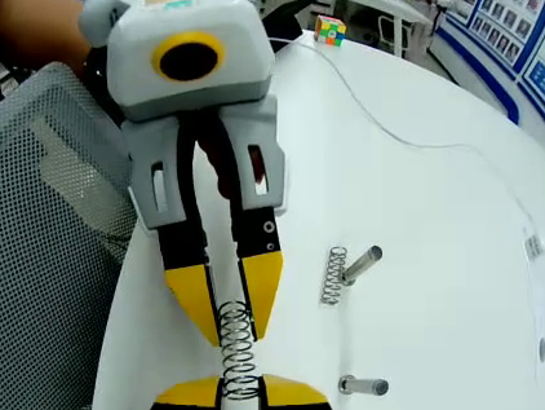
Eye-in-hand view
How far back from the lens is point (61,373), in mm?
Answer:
150 millimeters from the camera.
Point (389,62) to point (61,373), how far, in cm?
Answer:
approx 78.1 centimeters
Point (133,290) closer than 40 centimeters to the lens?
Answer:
Yes.
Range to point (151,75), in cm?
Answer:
The camera is 9.6 centimeters from point (151,75).
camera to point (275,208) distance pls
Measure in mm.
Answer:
Estimated at 135 millimeters.
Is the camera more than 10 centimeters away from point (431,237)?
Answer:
Yes.
